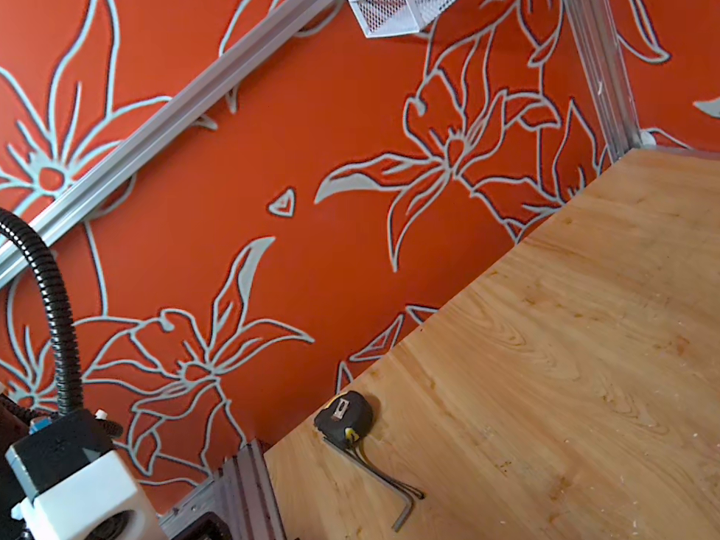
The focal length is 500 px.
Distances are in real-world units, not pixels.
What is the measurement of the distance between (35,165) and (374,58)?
0.433 metres

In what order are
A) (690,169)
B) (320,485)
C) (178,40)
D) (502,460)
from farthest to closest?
1. (690,169)
2. (320,485)
3. (178,40)
4. (502,460)

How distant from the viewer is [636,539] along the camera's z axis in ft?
1.348

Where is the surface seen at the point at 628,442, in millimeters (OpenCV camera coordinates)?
(249, 153, 474)

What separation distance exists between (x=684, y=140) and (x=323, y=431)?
63.2cm

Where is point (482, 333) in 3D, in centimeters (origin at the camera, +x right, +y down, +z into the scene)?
(16.1, 8.3, 68.0)

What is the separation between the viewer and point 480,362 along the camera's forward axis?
64.1 cm

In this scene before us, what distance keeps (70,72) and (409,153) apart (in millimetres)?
434

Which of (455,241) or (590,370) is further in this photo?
(455,241)

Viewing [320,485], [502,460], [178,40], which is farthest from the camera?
[320,485]

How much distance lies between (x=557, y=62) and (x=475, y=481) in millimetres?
573

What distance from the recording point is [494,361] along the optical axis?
633 millimetres

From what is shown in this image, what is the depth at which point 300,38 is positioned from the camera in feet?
2.062

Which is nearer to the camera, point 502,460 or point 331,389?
point 502,460

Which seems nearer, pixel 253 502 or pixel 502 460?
pixel 502 460

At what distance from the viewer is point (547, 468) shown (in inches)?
19.41

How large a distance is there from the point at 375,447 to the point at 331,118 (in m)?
0.406

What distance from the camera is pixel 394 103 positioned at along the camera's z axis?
70.0 centimetres

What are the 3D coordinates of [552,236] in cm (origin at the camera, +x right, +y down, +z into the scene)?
(27.4, -4.1, 75.2)

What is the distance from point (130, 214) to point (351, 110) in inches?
12.29

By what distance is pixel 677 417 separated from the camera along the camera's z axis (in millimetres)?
472

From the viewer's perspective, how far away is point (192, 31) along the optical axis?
583 mm

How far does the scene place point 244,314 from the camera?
2.304ft
